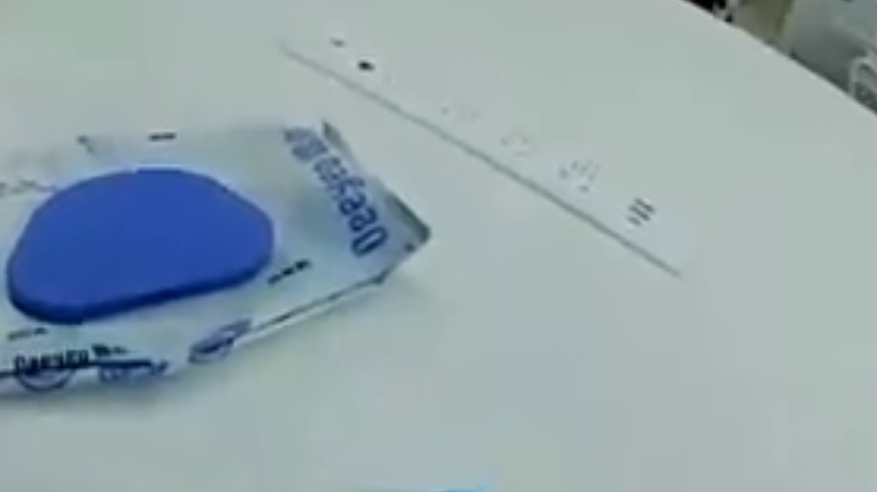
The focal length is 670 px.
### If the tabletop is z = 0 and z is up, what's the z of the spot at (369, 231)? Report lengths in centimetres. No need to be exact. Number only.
2

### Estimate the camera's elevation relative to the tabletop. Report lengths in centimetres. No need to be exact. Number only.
20

